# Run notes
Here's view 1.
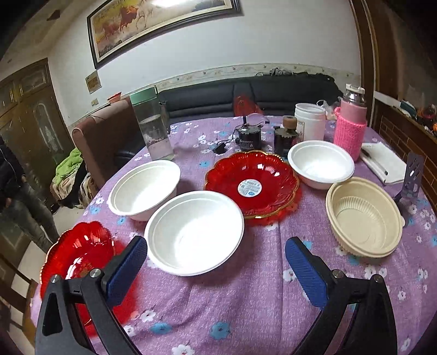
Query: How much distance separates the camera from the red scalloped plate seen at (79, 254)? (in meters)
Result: Approx. 0.224 m
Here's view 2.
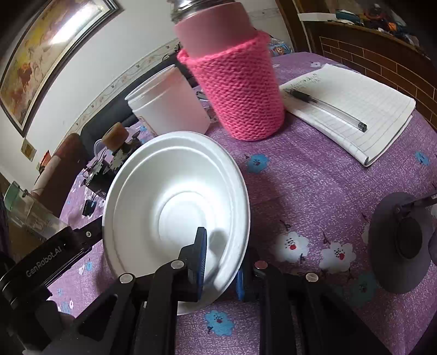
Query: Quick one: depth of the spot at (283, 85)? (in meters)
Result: Approx. 0.216 m
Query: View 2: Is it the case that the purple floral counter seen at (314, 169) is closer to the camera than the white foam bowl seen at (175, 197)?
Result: Yes
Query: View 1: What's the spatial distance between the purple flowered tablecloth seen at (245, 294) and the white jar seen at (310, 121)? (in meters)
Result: Approx. 0.376 m
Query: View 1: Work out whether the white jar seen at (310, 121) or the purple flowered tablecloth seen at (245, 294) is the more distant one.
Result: The white jar
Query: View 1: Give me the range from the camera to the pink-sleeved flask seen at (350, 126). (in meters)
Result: Approx. 0.257 m
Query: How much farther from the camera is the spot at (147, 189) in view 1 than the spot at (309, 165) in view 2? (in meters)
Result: 0.213 m
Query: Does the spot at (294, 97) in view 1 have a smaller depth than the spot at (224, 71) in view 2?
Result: No
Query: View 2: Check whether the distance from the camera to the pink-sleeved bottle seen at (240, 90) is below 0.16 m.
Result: Yes
